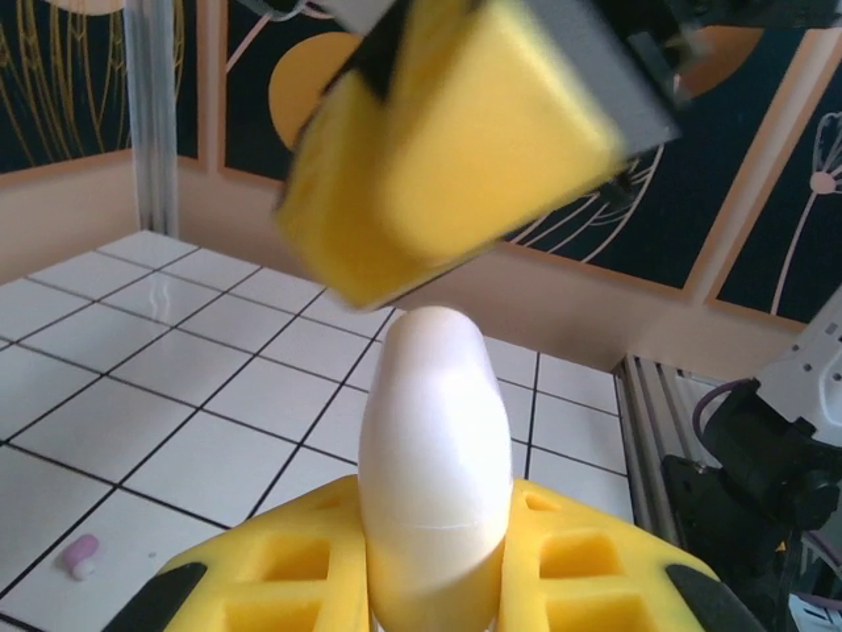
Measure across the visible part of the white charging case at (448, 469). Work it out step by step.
Real span ≈ 2.1 cm
Edges: (358, 469), (512, 469)
Apparent span = 512 − 358 = 154 px
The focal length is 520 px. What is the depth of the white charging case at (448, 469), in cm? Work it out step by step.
Depth = focal length × real span ÷ apparent span = 520 × 2.1 ÷ 154 = 7.1 cm
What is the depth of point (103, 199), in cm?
70.3
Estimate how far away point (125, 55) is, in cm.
67.4
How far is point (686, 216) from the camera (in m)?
0.637
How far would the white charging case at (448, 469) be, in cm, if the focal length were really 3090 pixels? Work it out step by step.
Depth = focal length × real span ÷ apparent span = 3090 × 2.1 ÷ 154 = 42.1 cm
